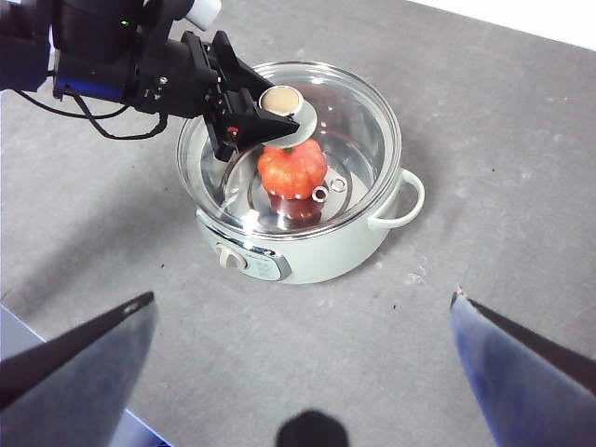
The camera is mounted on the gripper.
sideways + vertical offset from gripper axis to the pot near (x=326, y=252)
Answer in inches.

right by 0.9 / down by 4.5

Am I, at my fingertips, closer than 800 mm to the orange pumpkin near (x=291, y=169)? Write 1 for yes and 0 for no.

1

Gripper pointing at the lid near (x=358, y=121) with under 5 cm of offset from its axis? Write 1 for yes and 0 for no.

0

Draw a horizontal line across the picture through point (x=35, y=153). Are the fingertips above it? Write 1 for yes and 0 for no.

0

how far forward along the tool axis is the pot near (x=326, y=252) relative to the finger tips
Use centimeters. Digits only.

27.6

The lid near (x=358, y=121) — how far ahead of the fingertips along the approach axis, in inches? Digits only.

16.2

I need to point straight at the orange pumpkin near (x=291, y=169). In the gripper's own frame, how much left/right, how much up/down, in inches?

left by 0.6 / down by 1.8

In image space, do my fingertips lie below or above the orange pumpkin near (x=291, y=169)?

below

